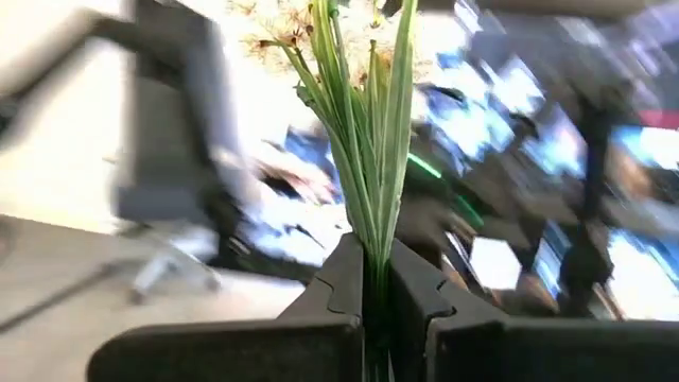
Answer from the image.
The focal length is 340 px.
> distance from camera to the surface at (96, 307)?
5.6 ft
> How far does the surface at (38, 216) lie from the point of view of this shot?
7.8 ft
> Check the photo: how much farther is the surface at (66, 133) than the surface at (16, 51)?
1.2 ft
